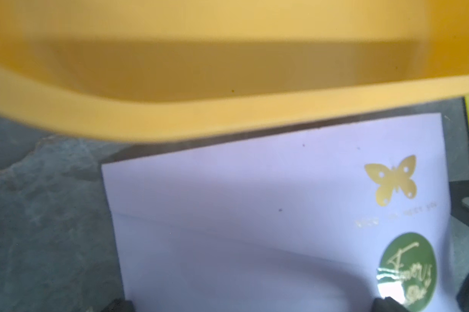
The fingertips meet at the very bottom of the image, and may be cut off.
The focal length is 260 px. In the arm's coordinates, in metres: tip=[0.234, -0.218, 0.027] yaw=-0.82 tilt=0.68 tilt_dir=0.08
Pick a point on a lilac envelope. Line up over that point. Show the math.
Lilac envelope: at (255, 231)
Going straight down, the gripper lands at: (233, 289)
Gap right in the picture ≈ 0.010 m
Gap up in the picture ≈ 0.024 m
Picture right, in the arm's axes = (cos(yaw), sin(yaw)) = (cos(-0.82), sin(-0.82)) = (0.682, -0.731)
Picture up, in the arm's axes = (-sin(yaw), cos(yaw)) = (0.731, 0.682)
Move = gap right · picture right + gap up · picture up = 0.010 · (0.682, -0.731) + 0.024 · (0.731, 0.682) = (0.024, 0.009) m
Target = tip + move = (0.234, -0.218) + (0.024, 0.009) = (0.258, -0.209) m
Distance to move = √(0.024² + 0.009²) = 0.026 m
Lined up to begin with (within 0.02 m)? 0.026 ≥ 0.02, so no
